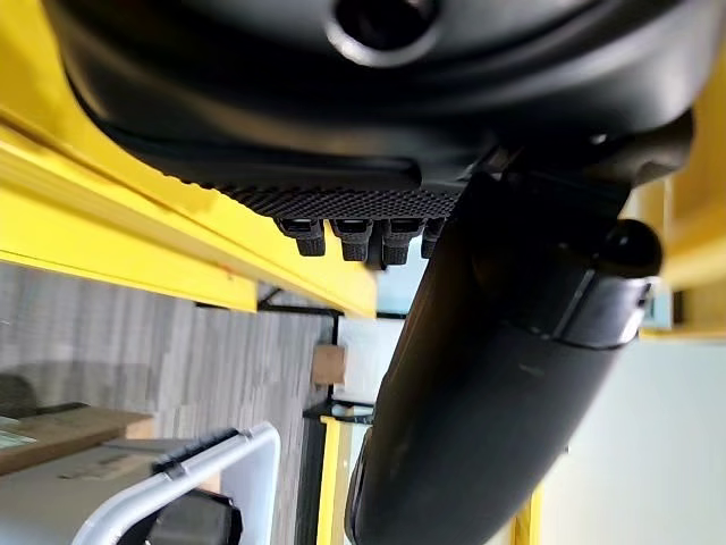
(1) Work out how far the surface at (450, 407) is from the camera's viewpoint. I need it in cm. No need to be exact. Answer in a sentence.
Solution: Its depth is about 7 centimeters.
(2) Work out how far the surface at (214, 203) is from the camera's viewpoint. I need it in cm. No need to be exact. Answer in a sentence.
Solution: Its depth is about 29 centimeters.
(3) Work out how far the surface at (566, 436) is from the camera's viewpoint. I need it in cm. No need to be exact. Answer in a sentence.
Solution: Its depth is about 7 centimeters.
